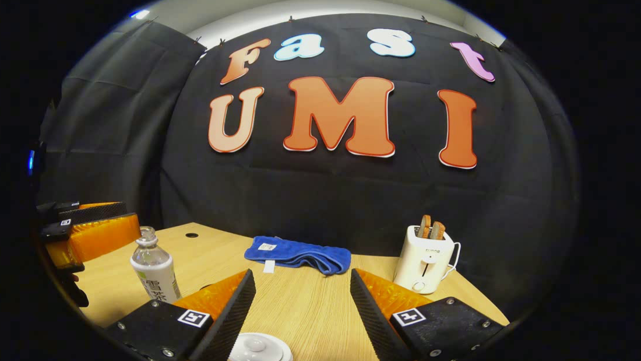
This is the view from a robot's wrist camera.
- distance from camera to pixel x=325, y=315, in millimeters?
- Depth: 277 mm.
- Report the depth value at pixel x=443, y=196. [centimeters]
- 47.1 cm or so.
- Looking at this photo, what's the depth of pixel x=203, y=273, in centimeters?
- Pixel x=203, y=273 sits about 35.4 cm away.
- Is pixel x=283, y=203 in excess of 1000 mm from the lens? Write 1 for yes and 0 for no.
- 0
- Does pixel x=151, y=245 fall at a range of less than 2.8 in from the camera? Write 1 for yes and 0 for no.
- 0
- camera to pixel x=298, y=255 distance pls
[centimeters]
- It's 49.1 cm away.
